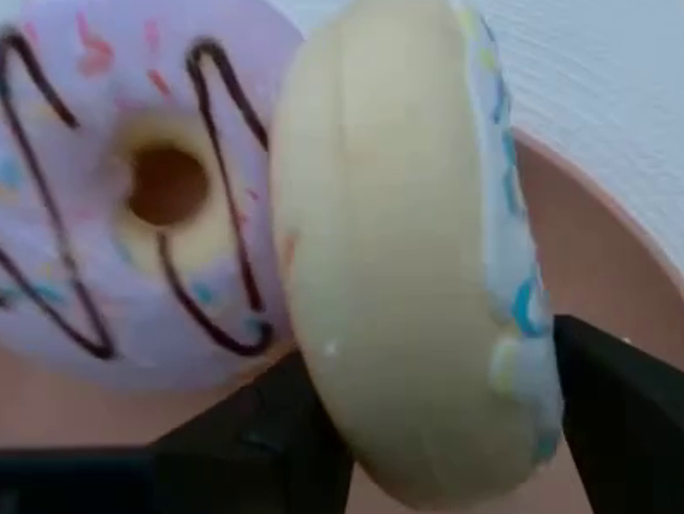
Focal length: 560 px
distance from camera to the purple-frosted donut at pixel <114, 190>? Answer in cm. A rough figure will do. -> The camera is 10 cm from the purple-frosted donut at pixel <114, 190>.
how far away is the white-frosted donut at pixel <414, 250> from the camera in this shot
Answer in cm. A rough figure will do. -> That's 7 cm.
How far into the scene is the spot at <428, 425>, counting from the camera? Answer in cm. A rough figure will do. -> Its depth is about 7 cm.
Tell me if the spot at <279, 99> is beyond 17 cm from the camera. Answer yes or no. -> no
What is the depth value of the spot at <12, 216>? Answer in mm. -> It's 98 mm away.
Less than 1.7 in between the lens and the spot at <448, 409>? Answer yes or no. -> no
